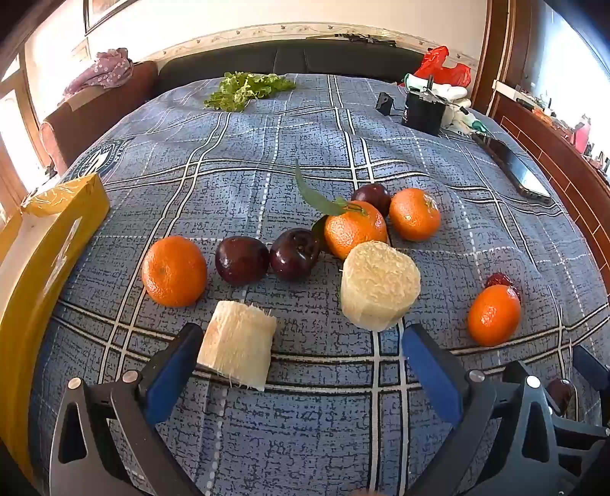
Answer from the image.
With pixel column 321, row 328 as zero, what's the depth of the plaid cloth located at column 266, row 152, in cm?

9.4 centimetres farther.

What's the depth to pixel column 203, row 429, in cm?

8.0 centimetres, roughly.

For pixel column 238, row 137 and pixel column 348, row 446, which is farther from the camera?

The farther one is pixel column 238, row 137.

